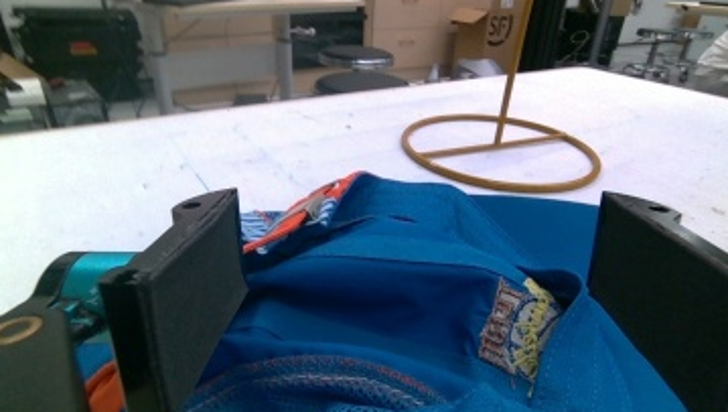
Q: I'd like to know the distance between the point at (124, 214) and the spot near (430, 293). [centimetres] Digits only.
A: 18.7
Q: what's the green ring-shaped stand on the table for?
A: not sure, but the stand is brownish gold, not green
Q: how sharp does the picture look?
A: a bit soft and grainy
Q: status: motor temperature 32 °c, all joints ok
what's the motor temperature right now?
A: 32 °c
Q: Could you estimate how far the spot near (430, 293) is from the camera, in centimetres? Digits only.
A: 16.2
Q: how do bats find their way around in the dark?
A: most bats use echolocation, making high-pitched sounds and listening for the echoes.
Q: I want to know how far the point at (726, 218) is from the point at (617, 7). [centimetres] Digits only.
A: 410.0
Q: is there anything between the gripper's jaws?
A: there's some blue fabric between the jaws, though it's hard to tell if they're gripping it.
